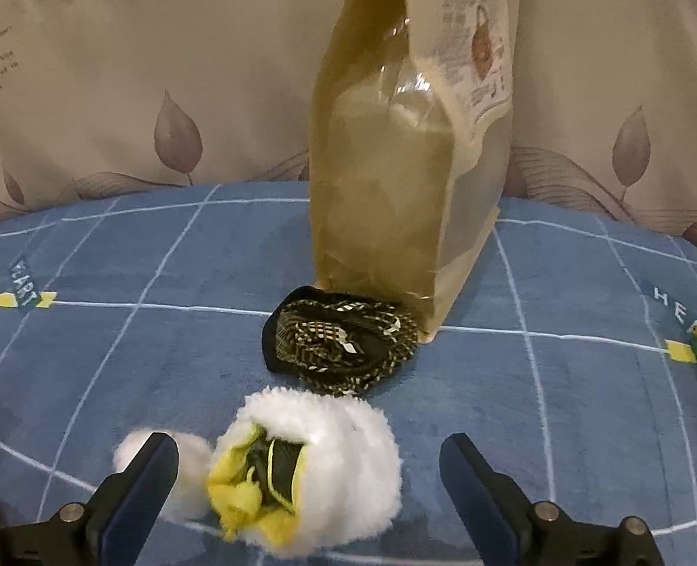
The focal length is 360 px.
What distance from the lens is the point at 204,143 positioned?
0.314 meters

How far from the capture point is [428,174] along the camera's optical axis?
130 millimetres

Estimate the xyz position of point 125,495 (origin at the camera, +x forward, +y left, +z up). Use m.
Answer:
(0.060, 0.051, -0.048)

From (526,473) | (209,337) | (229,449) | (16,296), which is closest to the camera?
(229,449)

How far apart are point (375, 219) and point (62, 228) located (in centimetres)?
36.3

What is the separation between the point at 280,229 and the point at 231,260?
4.6 cm

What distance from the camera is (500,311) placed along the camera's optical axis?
0.205m

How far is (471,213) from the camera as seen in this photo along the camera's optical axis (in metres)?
0.173

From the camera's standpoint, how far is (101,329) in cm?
19.7

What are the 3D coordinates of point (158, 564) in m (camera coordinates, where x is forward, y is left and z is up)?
(0.098, 0.077, -0.115)

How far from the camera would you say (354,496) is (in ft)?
0.316

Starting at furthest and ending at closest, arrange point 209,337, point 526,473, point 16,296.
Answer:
1. point 16,296
2. point 209,337
3. point 526,473

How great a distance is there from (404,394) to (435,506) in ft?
0.187

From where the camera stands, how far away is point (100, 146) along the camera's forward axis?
0.301m

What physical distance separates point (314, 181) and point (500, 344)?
13.1 centimetres

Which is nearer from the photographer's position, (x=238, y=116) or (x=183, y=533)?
(x=183, y=533)

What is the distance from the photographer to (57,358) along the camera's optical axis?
17.9cm

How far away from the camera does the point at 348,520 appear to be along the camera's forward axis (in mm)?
94

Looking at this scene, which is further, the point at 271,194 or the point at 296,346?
the point at 271,194

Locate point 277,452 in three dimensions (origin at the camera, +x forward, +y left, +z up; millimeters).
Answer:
(104, 22, -54)

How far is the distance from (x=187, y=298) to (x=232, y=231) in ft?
0.243

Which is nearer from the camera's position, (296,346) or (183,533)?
(183,533)

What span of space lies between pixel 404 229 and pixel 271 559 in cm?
14.7
